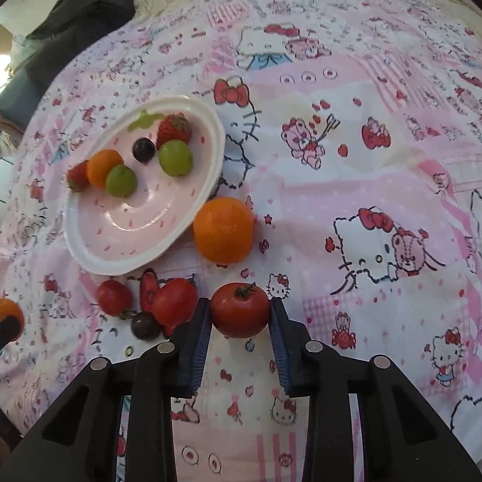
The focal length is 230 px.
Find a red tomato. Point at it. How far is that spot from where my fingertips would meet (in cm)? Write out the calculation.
Where the fingertips would meet: pixel (241, 309), depth ≈ 12.9 cm
Red tomato: pixel (240, 307), depth ≈ 10.3 cm
Forward = object depth - fingertip depth = 10.3 - 12.9 = -2.6 cm
Right of the fingertips ≈ -0.1 cm
Down from the fingertips ≈ -0.9 cm
Straight-line distance = √(forward² + right² + down²) = √((-2.6)² + (-0.1)² + (-0.9)²) = 2.8 cm
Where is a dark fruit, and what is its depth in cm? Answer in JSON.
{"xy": [142, 149], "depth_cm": 21.0}
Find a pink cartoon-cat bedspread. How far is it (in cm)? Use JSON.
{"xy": [383, 156], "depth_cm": 14.0}
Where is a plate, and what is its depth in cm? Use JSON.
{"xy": [112, 235], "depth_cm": 20.6}
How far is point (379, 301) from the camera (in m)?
0.11
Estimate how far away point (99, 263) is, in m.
0.18
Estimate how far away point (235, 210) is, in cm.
14.2
